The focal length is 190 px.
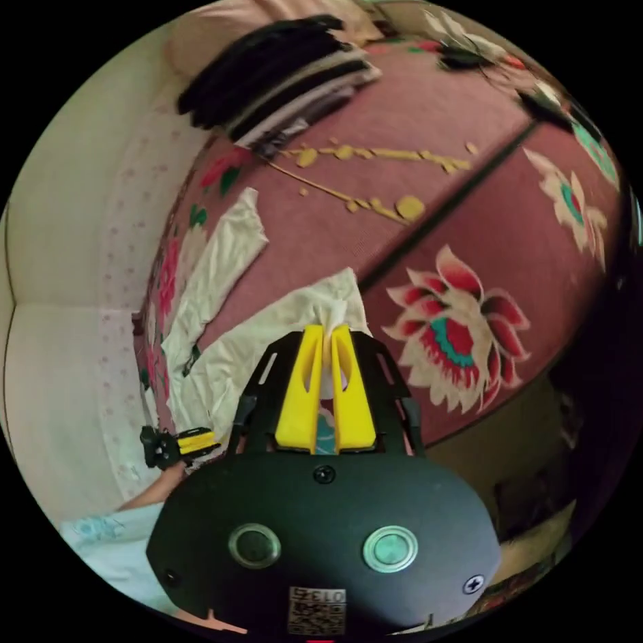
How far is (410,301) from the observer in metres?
0.259

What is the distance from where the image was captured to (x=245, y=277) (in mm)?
479

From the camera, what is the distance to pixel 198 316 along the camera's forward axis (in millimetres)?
612

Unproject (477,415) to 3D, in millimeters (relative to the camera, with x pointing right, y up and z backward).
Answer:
(224, -132, -200)

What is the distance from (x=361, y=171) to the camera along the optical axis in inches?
11.76

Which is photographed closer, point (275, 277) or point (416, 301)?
point (416, 301)

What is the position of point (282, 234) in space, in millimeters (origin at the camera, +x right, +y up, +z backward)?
(-88, 197, -408)

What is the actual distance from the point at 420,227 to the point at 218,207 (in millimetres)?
798

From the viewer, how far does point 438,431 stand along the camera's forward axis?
227mm

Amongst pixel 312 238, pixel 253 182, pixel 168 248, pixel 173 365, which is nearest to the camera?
pixel 312 238

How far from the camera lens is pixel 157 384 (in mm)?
1384

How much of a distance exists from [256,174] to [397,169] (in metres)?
0.494

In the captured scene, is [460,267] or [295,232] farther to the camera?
[295,232]

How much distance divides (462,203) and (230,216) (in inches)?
23.77

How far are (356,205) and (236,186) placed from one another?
58.1cm

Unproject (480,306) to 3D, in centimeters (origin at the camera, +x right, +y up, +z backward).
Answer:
(21.1, 2.2, -20.4)

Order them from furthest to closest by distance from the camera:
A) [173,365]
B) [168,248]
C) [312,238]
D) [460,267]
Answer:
1. [168,248]
2. [173,365]
3. [312,238]
4. [460,267]

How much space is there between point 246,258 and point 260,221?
0.115 meters

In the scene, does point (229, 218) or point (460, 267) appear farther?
point (229, 218)

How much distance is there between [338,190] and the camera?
32.7 cm

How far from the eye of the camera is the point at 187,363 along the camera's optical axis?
0.718m

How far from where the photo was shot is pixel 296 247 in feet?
1.250

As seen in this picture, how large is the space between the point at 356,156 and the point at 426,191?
17.4cm
